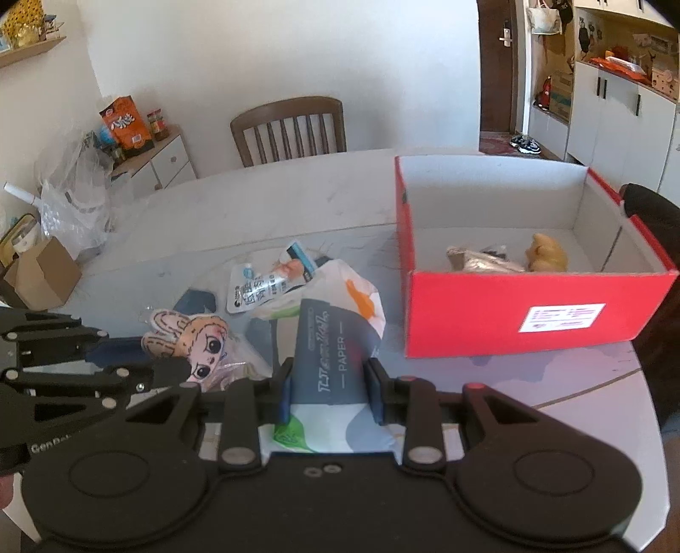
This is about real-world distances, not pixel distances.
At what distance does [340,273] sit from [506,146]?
3.047 metres

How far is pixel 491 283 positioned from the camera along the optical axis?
202 millimetres

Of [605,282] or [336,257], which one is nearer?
[605,282]

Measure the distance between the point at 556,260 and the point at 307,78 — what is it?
1163 millimetres

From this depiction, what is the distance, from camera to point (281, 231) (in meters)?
0.470

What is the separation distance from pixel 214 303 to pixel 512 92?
332.1 cm

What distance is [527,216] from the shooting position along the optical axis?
379 millimetres

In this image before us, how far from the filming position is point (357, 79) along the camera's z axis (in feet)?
3.453

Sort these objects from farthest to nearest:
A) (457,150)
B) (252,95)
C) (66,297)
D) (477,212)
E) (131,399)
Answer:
(252,95) > (457,150) > (66,297) > (477,212) > (131,399)

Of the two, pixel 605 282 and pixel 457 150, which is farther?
pixel 457 150

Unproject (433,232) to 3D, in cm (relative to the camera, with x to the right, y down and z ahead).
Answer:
(13.4, -7.8, 41.1)

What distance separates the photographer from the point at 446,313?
0.235m

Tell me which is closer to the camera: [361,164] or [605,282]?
[605,282]

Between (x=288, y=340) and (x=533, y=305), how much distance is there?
191 millimetres

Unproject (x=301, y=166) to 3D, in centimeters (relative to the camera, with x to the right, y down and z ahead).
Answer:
(-7.1, -26.2, 63.4)

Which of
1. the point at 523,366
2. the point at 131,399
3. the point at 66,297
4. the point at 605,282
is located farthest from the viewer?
the point at 66,297

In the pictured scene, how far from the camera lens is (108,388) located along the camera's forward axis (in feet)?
0.365

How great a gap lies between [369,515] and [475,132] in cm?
151.0

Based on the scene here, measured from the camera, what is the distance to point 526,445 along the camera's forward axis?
0.173 ft

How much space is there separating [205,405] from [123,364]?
0.284ft

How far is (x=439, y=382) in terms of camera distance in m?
0.266

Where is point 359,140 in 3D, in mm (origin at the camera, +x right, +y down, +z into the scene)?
(107, -640, 1249)

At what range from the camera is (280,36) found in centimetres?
90.7
